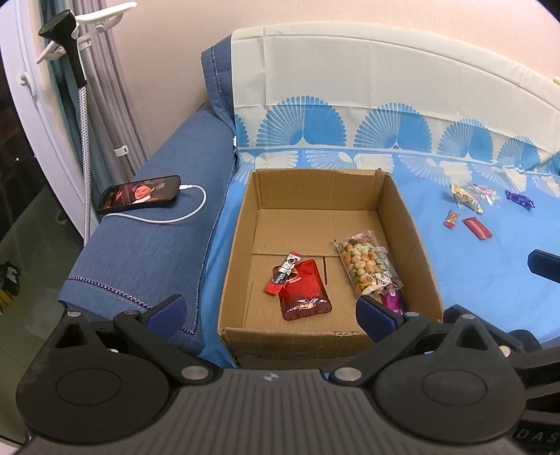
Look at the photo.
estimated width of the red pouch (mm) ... 76
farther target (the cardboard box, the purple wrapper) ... purple wrapper
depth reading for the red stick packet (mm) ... 439
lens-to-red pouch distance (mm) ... 409
